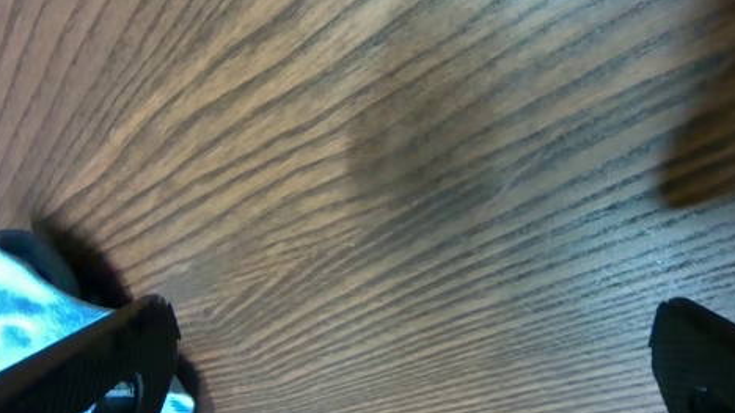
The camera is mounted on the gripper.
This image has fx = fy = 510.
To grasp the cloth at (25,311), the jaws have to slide left.
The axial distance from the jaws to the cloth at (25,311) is 0.088 m.
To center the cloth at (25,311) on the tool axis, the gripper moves 0.162 m to the left and 0.082 m down.
